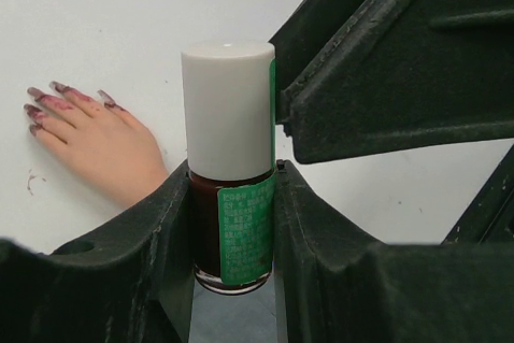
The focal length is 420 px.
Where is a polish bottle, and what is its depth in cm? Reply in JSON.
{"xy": [228, 77], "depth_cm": 9.6}
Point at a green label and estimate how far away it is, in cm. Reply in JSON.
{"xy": [245, 206], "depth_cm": 10.6}
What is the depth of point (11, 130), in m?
0.422
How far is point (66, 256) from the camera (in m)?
0.066
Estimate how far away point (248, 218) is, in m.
0.108
